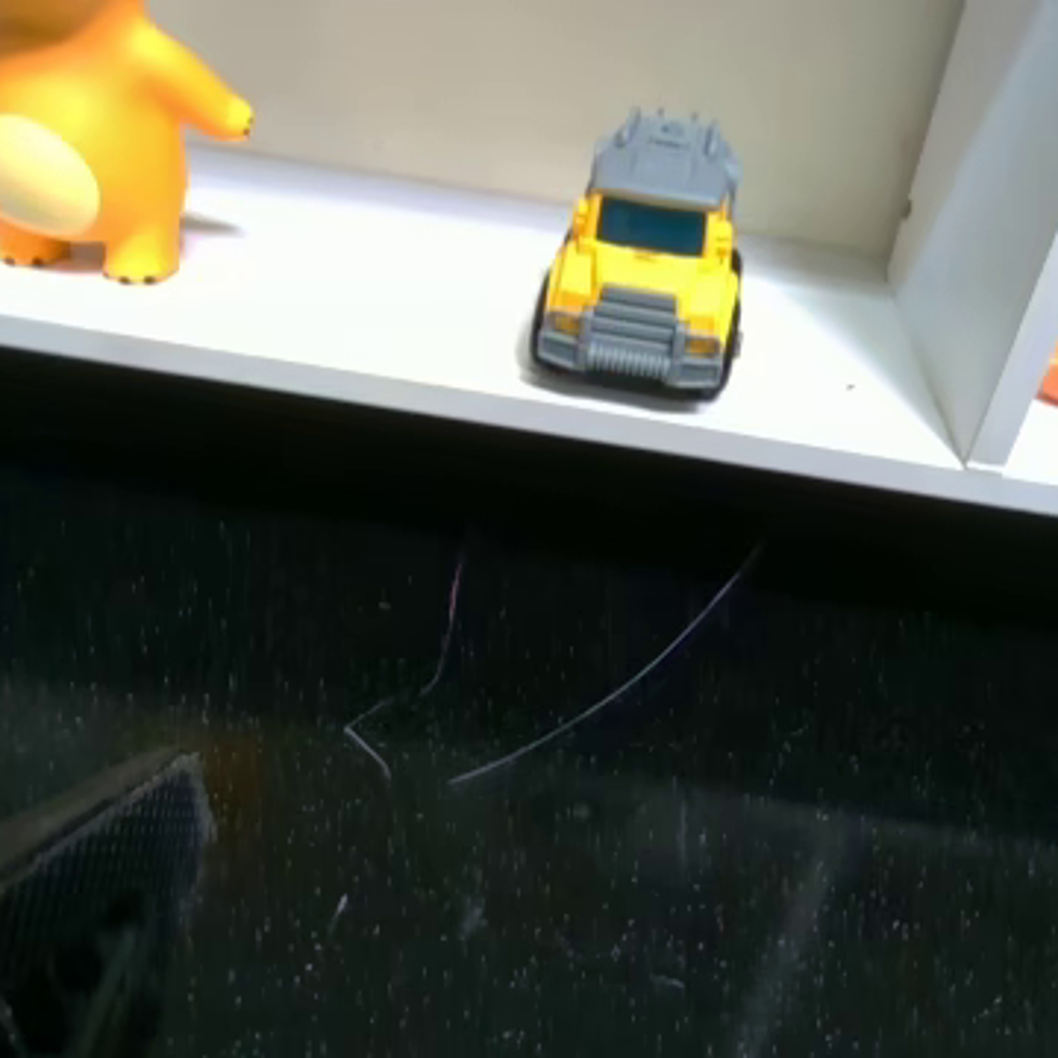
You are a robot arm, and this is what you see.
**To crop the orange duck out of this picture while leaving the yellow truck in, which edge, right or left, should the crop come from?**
left

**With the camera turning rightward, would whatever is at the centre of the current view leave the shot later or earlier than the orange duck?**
later

